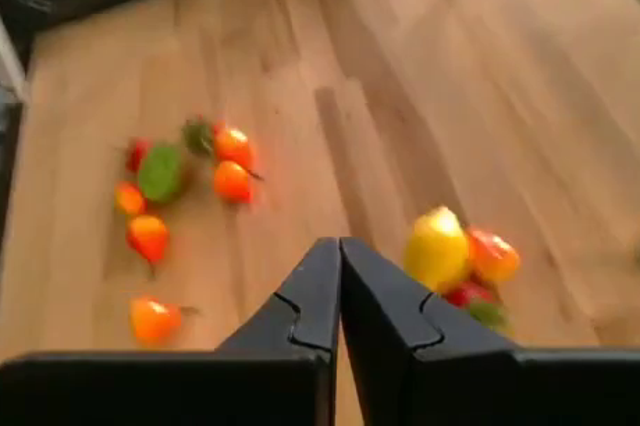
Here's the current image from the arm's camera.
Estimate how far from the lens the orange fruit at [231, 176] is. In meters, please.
About 0.368 meters
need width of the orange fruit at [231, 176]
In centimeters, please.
About 3.0 centimeters
